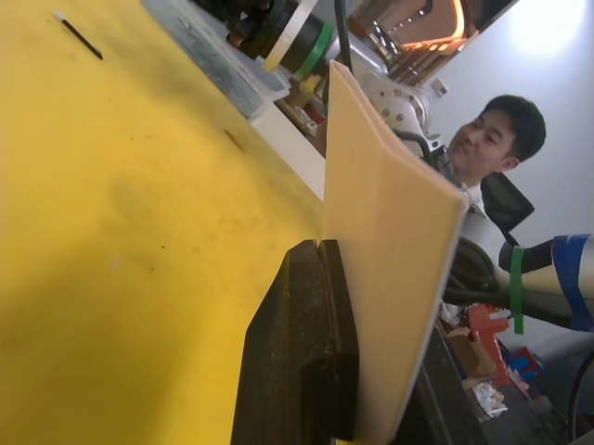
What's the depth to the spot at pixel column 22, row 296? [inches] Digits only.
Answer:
5.2
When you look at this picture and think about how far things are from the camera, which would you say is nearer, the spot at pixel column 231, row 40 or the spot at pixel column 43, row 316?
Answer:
spot at pixel column 43, row 316
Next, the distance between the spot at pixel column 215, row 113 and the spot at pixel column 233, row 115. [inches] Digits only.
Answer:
1.5
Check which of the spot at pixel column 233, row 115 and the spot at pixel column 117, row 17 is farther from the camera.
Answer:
spot at pixel column 233, row 115
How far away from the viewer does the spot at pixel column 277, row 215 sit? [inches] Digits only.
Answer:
13.2
